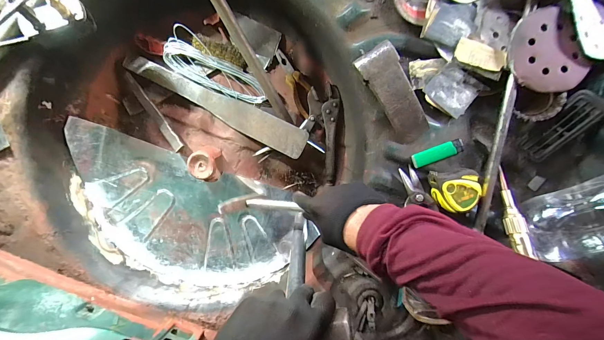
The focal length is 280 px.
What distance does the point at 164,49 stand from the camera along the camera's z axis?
55.4 cm

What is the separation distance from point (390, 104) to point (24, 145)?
63.4cm

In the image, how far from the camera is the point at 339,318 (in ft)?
0.974

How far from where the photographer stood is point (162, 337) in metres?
0.405

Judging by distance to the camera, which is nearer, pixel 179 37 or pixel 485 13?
pixel 485 13

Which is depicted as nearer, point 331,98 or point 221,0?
point 221,0

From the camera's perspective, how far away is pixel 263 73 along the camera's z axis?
1.693 ft

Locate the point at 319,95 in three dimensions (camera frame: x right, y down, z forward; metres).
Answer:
(0.037, -0.157, 0.579)

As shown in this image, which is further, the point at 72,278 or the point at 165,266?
the point at 165,266

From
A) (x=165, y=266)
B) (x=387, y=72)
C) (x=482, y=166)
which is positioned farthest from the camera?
(x=165, y=266)

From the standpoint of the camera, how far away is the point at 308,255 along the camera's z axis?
0.565 meters

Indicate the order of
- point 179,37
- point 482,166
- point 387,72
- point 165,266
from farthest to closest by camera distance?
point 165,266 > point 179,37 > point 482,166 > point 387,72

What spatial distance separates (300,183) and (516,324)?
0.438 metres

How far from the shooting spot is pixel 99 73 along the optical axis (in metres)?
0.581

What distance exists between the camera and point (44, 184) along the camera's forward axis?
1.697ft

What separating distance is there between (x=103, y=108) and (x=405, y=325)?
75.7cm

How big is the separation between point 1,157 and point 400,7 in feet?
2.327

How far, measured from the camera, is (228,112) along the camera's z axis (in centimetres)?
56.9

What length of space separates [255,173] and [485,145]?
0.431 metres

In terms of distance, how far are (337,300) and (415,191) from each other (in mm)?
238

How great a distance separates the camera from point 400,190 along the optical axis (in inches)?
18.19

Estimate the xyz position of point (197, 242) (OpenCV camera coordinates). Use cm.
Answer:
(-23.7, 16.4, 62.6)

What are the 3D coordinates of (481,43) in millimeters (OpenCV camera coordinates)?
(268, -188, 413)
